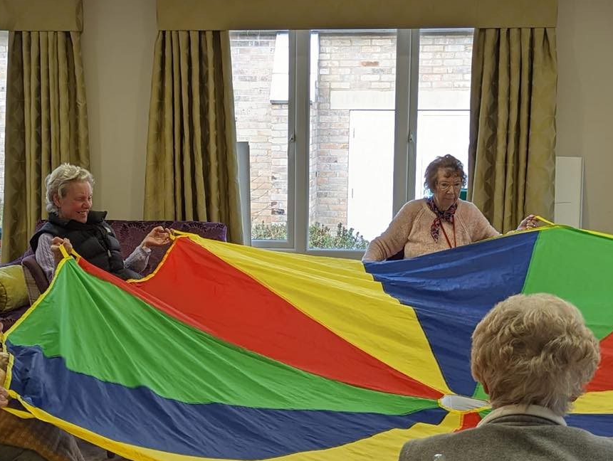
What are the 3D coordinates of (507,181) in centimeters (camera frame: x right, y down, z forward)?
(124, -30, 580)

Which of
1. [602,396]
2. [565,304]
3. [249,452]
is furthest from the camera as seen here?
[602,396]

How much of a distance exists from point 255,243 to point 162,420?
3904 millimetres

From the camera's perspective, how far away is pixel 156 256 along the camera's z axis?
16.4 ft

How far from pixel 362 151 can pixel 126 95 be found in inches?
64.0

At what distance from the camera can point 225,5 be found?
234 inches

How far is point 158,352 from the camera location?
292 centimetres

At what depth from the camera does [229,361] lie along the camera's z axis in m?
2.96

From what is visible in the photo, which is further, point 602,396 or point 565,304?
point 602,396

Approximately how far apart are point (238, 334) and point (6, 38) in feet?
13.0

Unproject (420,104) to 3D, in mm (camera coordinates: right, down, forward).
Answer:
(742, -824, 6113)

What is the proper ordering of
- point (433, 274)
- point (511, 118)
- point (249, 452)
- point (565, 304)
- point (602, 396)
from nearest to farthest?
point (565, 304), point (249, 452), point (602, 396), point (433, 274), point (511, 118)

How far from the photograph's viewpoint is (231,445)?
2.40m

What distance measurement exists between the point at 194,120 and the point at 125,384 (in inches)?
138

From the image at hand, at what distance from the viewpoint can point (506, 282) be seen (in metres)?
3.64

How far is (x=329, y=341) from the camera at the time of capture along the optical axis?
128 inches

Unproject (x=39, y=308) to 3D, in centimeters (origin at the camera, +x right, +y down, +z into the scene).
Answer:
(-86, 25, 295)

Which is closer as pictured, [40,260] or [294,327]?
[294,327]

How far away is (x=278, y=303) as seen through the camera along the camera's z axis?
3426 mm

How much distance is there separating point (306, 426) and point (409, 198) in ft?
12.3

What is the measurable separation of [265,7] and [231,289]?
2.96 m

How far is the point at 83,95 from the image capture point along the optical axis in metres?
6.05

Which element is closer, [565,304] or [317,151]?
[565,304]
